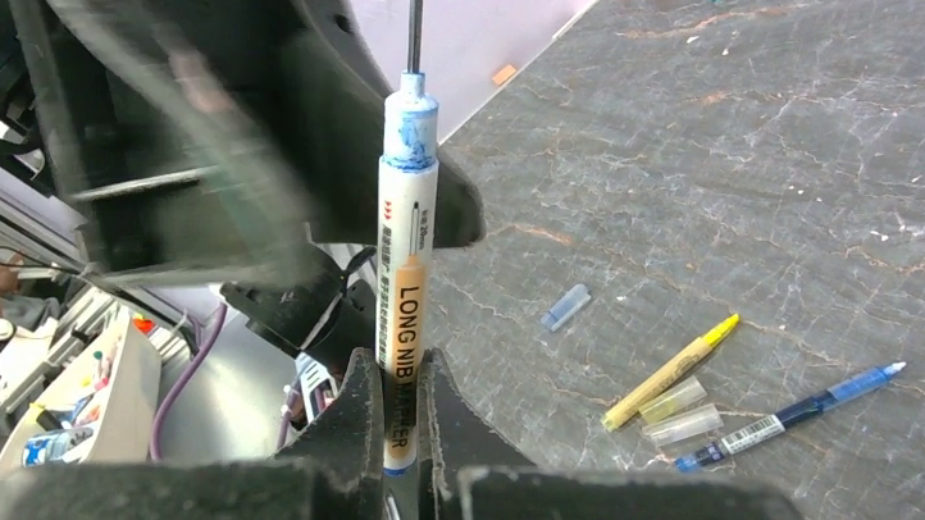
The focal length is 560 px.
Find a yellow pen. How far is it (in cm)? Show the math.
Pixel: (670, 372)
Edges: (603, 427), (738, 316)
Apparent size = √((738 - 603)² + (427 - 316)²) = 175 px
Real size ≈ 10.5 cm
Depth = focal length · real size / apparent size = 560 · 10.5 / 175 = 33.6 cm
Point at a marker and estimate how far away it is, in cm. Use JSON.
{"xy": [806, 410], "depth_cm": 28.3}
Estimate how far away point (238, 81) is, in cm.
16.3
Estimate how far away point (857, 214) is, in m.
0.330
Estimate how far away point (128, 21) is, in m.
0.122
